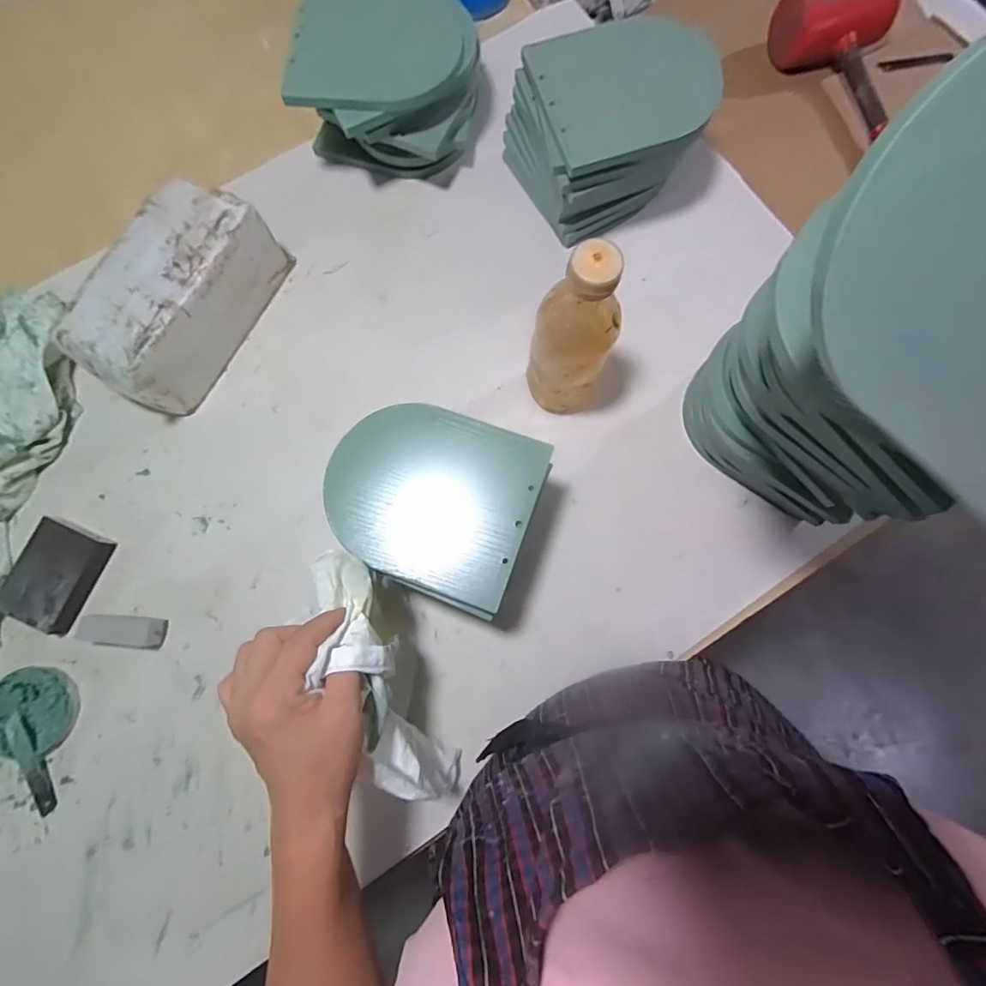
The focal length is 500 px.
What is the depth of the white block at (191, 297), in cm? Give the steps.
Opposite edges: (239, 197), (108, 388)
Real size ≈ 24.4 cm
Apparent size = √((239 − 108)² + (388 − 197)²) = 232 px
Distance = focal length × real size / apparent size = 500 × 24.4 / 232 = 52.6 cm
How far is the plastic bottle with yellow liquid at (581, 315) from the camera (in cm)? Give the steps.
Opposite edges: (613, 243), (541, 408)
Real size ≈ 16.4 cm
Apparent size = √((613 − 541)² + (408 − 243)²) = 180 px
Distance = focal length × real size / apparent size = 500 × 16.4 / 180 = 45.6 cm
